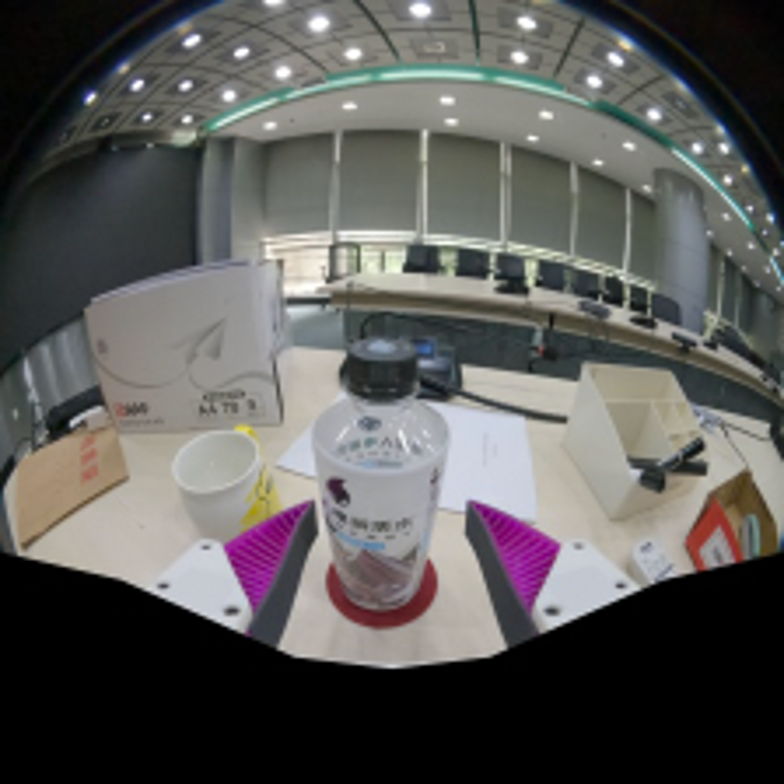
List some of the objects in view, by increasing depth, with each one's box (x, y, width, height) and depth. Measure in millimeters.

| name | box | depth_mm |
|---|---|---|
| red round coaster | [326, 560, 112, 70] | 181 |
| white mug | [172, 430, 90, 112] | 249 |
| beige desk organizer | [564, 364, 136, 158] | 314 |
| small white box | [84, 259, 203, 175] | 319 |
| white paper sheet | [276, 402, 260, 120] | 366 |
| black electronic device | [578, 301, 34, 17] | 1441 |
| black office chair | [402, 245, 39, 28] | 4057 |
| black office chair | [536, 259, 31, 31] | 4119 |
| black office chair | [574, 270, 24, 31] | 4153 |
| black office chair | [455, 248, 35, 32] | 4164 |
| black office chair | [602, 276, 21, 32] | 4168 |
| black office chair | [630, 284, 18, 31] | 4184 |
| black office chair | [494, 252, 34, 42] | 4272 |

